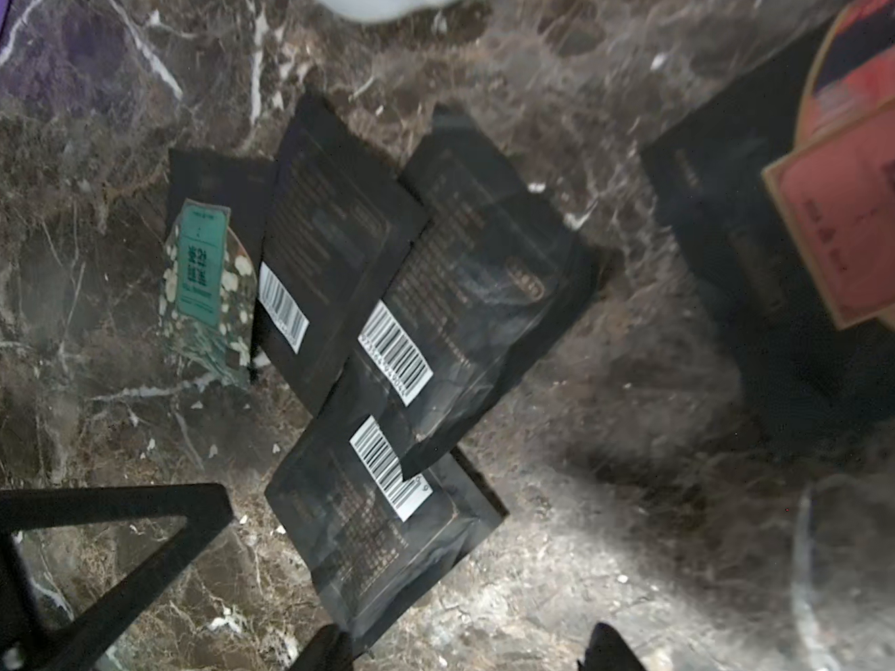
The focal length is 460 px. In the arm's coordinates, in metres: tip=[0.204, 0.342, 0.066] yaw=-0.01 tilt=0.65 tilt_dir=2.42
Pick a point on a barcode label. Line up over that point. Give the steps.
Barcode label: at (405, 492)
Spot straight below the gripper: (547, 546)
Gap right in the image ≈ -0.053 m
Gap up in the image ≈ 0.008 m
Image right, in the arm's axes = (cos(yaw), sin(yaw)) = (cos(-0.01), sin(-0.01)) = (1.000, -0.010)
Image up, in the arm's axes = (-sin(yaw), cos(yaw)) = (0.010, 1.000)
Move = gap right * image right + gap up * image up = -0.053 * (1.000, -0.010) + 0.008 * (0.010, 1.000) = (-0.053, 0.009) m
Goal = tip + move = (0.204, 0.342) + (-0.053, 0.009) = (0.151, 0.351) m
Distance to move = sqrt((-0.053)^2 + 0.009^2) = 0.054 m
Lined up before the move (within 0.02 m)? 0.054 >= 0.02, so no
